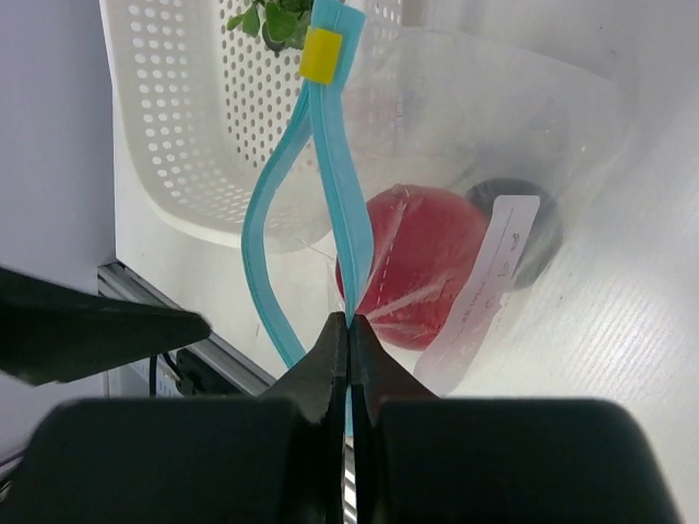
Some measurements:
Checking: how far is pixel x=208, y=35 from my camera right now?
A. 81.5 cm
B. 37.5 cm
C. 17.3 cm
B

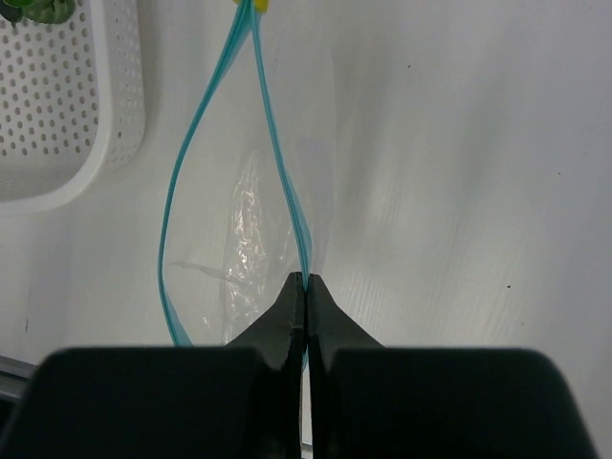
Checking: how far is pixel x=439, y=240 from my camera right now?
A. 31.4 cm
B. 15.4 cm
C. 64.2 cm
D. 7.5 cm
A

